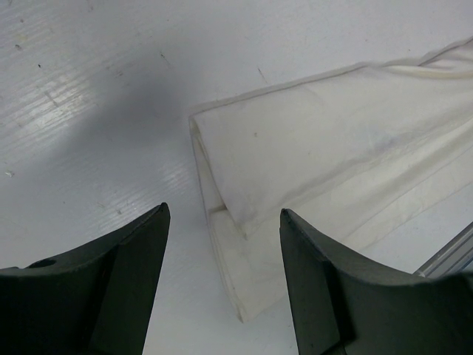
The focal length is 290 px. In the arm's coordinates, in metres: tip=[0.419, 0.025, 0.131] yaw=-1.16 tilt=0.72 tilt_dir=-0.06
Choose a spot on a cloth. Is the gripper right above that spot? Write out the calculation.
Cloth: pixel (357, 149)
Where the gripper would land: (179, 167)
Offset right in the image ≈ 0.193 m
Offset up in the image ≈ 0.009 m
Image right, in the arm's axes = (cos(yaw), sin(yaw)) = (cos(-1.16), sin(-1.16)) = (0.399, -0.917)
Image up, in the arm's axes = (-sin(yaw), cos(yaw)) = (0.917, 0.399)
Move = offset right × image right + offset up × image up = 0.193 × (0.399, -0.917) + 0.009 × (0.917, 0.399) = (0.085, -0.173) m
New position = tip + move = (0.419, 0.025) + (0.085, -0.173) = (0.504, -0.148) m
Length of the move = √(0.085² + (-0.173)²) = 0.193 m
Lined up (within 0.02 m)? 0.193 ≥ 0.02, so no
